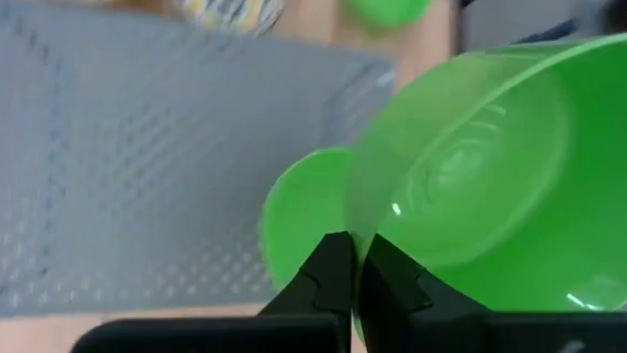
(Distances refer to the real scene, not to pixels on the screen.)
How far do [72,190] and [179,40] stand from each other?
0.138 m

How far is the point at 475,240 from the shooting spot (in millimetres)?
152

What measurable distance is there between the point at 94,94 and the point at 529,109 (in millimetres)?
276

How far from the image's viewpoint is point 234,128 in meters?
0.291

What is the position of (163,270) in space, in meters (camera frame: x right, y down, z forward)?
(-0.115, 0.072, 0.269)

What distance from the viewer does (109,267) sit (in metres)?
0.257

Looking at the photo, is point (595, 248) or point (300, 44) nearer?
point (595, 248)

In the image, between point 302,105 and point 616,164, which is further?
point 302,105

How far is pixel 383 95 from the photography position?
338 millimetres

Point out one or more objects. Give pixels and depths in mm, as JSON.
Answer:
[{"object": "held bowl", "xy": [497, 184], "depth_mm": 145}]

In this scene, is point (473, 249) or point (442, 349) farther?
point (473, 249)

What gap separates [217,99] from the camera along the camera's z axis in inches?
11.32

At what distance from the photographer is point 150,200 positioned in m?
0.270

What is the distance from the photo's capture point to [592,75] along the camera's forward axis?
4.56 inches

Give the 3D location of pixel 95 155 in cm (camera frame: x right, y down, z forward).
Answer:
(-16.0, -1.5, 25.8)

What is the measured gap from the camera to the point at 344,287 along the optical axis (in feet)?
0.221

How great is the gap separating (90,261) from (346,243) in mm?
239

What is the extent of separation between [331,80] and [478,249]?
0.696 ft
